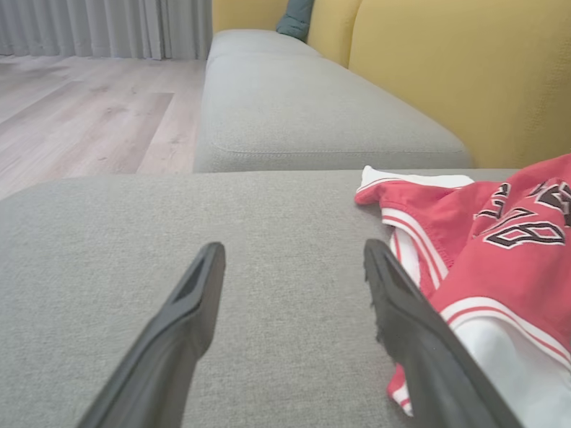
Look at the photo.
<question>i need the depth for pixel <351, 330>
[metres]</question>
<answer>About 0.236 metres</answer>
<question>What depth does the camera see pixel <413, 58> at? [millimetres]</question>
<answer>About 1022 millimetres</answer>
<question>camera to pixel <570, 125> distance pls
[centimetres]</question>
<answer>About 62.9 centimetres</answer>
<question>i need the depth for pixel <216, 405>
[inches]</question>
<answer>About 7.6 inches</answer>
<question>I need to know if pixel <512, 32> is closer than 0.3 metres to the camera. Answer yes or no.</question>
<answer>No</answer>
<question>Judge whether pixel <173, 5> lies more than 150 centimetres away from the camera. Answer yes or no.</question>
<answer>Yes</answer>
